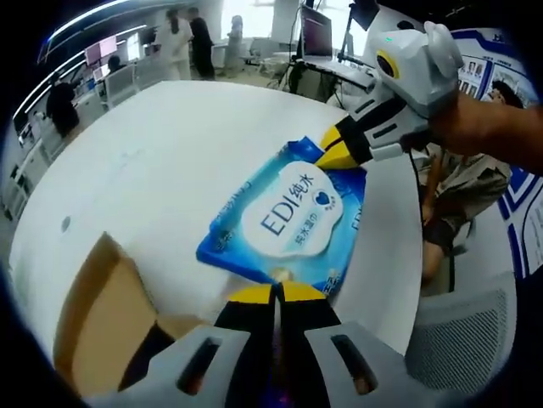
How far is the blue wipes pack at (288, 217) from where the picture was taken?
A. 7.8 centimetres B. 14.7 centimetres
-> B
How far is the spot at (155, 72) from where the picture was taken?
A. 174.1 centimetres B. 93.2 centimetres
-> A
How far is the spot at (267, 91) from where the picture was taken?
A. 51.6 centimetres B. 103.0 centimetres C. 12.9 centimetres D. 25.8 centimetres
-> A
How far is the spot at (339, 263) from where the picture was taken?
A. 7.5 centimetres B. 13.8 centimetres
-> B
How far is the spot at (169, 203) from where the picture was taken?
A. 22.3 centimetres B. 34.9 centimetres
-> A
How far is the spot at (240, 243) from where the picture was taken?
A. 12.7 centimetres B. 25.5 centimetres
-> A
